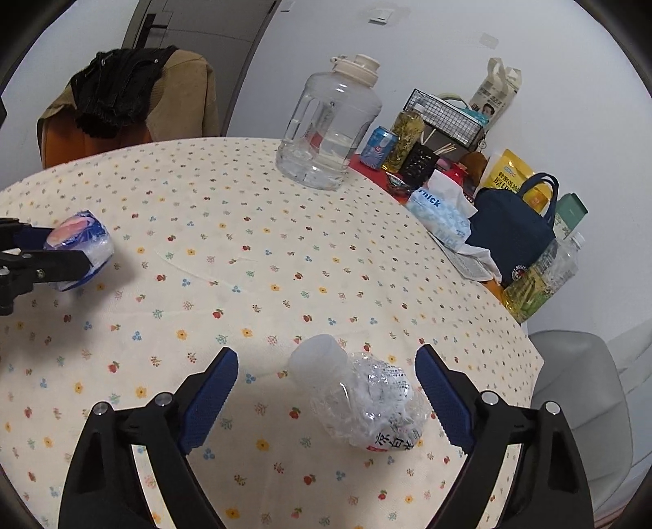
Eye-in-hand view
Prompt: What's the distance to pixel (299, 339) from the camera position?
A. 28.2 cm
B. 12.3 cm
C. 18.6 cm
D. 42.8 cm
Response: C. 18.6 cm

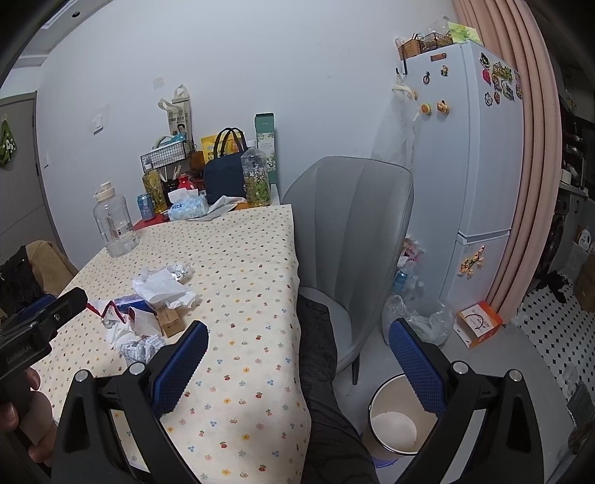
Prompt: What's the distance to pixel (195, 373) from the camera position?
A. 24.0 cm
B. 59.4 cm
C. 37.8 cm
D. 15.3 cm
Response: A. 24.0 cm

